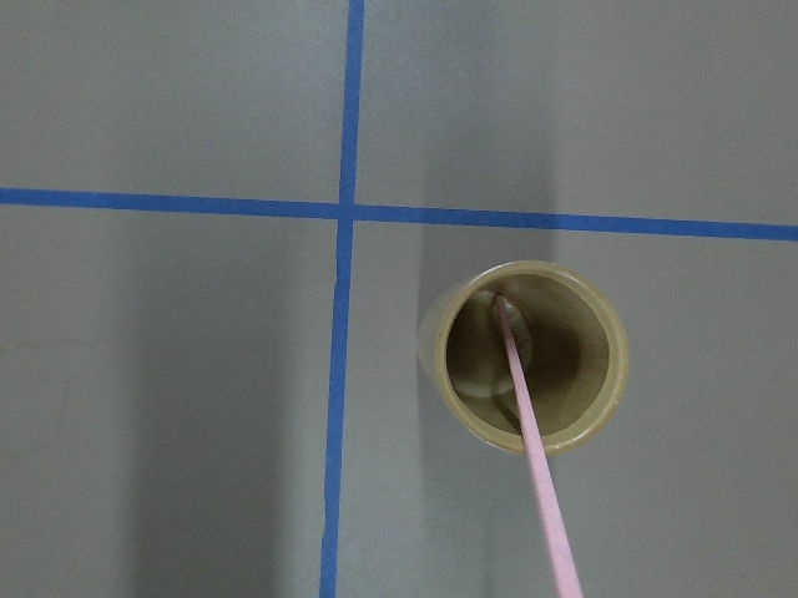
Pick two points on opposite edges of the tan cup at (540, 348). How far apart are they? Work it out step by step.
Real span ≈ 8.0 cm
Edges: (451, 408), (610, 302)
Apparent span = √((610 - 451)² + (408 - 302)²) = 191 px
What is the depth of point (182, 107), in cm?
36.3
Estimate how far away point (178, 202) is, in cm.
36.1
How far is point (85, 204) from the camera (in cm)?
35.8
